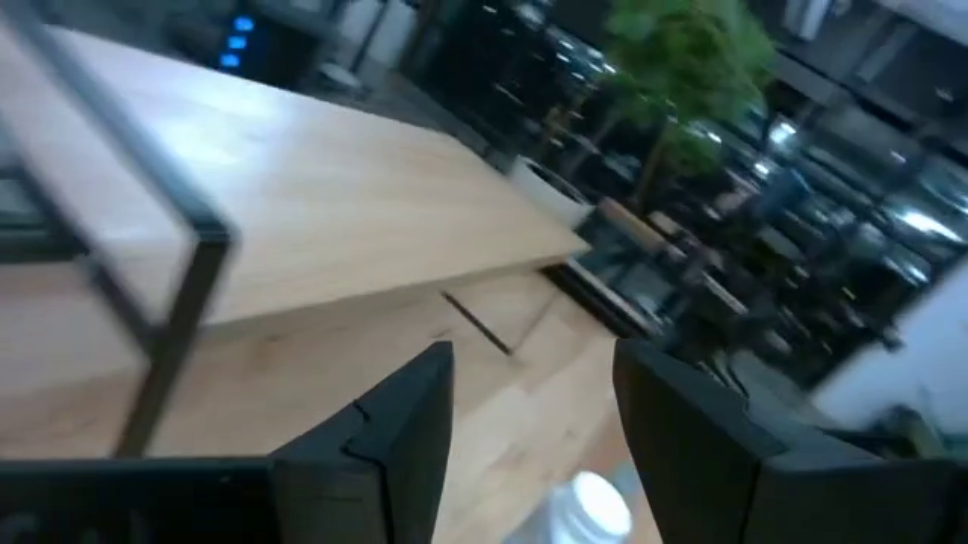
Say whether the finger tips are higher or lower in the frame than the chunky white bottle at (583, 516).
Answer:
Higher.
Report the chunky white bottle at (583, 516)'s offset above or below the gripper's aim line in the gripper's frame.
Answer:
15.7 centimetres down.
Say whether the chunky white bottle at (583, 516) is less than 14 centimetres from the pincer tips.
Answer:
No.
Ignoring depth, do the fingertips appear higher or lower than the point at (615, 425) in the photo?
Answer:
Higher.
